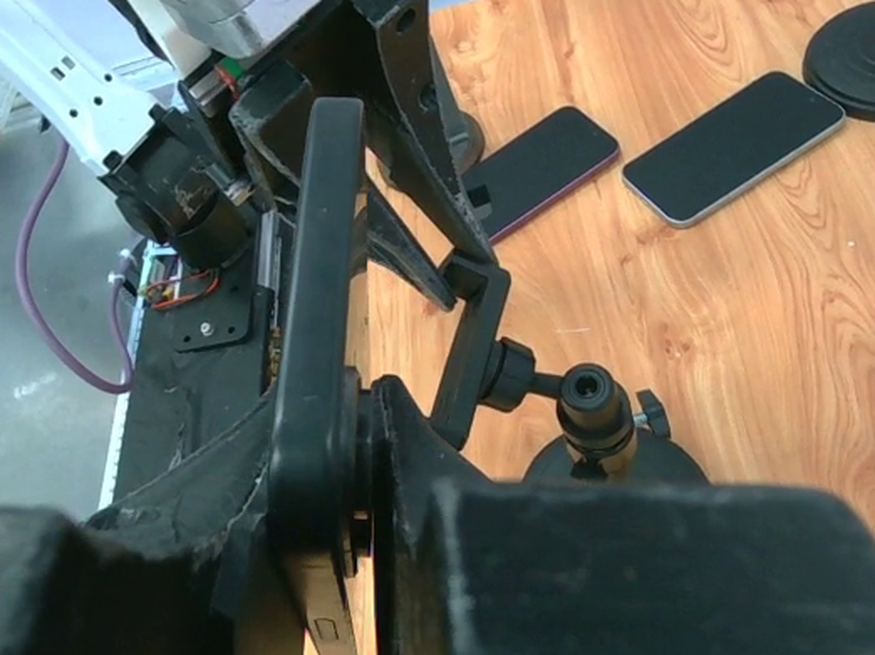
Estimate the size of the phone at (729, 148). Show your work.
Physical size ~ 14.8 cm
Edge pixels: (647, 202), (816, 92)
Size in the image = sqrt((816 - 647)**2 + (202 - 92)**2) = 202 px
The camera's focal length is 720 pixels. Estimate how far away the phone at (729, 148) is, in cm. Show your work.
Distance from the camera = focal length * physical size / size in the image = 720 * 14.8 / 202 = 52.8 cm
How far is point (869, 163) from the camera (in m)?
0.488
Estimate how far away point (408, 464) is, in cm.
9.1
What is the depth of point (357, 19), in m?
0.196
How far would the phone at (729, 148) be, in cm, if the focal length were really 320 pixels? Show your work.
Distance from the camera = focal length * physical size / size in the image = 320 * 14.8 / 202 = 23.4 cm
